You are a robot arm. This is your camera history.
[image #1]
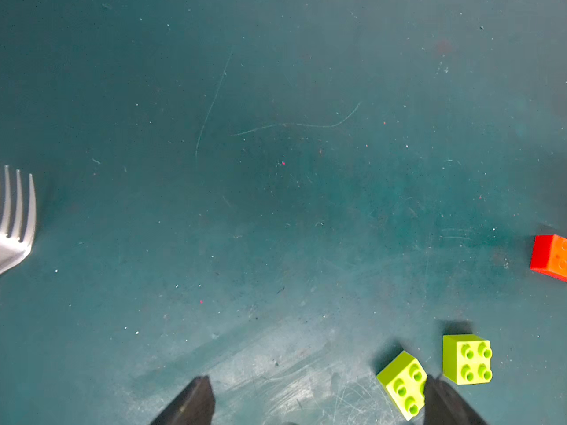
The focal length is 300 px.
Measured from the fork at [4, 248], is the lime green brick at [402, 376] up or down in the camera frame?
down
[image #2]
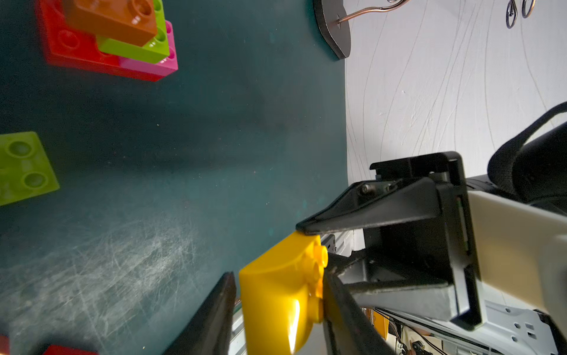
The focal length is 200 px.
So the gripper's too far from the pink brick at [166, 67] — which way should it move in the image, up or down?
up
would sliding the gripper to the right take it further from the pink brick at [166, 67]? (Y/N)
Y
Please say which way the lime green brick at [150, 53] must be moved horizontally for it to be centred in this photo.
right
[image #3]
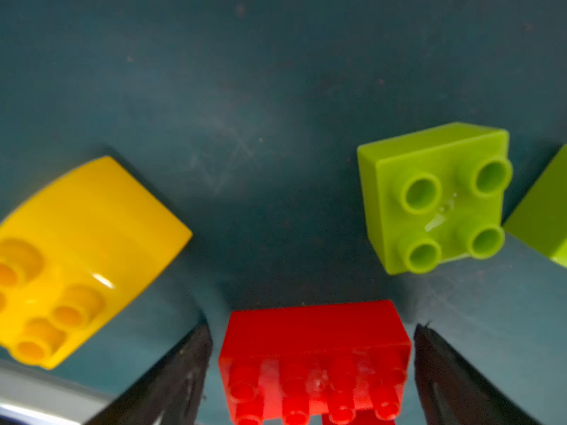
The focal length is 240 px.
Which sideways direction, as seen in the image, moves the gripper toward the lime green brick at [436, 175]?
right
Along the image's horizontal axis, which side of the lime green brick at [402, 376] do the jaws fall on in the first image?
left
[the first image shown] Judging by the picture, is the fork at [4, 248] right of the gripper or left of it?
left
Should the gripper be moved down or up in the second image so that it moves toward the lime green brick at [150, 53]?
up
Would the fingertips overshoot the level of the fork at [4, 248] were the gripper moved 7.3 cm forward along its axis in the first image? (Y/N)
N
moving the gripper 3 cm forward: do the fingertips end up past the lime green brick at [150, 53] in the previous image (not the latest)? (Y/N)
N
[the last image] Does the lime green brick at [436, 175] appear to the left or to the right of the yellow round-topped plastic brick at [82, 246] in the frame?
right
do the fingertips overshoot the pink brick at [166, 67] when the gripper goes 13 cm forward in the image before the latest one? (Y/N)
Y
